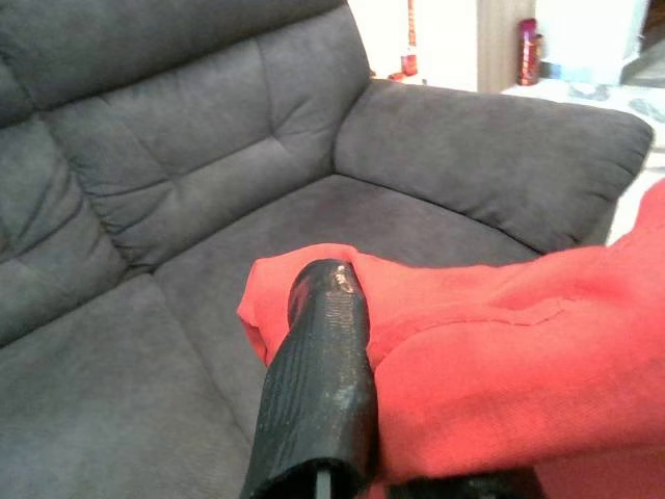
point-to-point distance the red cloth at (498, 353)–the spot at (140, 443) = 540 mm.
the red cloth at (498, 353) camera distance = 55 mm.
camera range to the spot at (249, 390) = 530 mm.
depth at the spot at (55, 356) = 629 mm.
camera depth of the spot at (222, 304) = 643 mm.
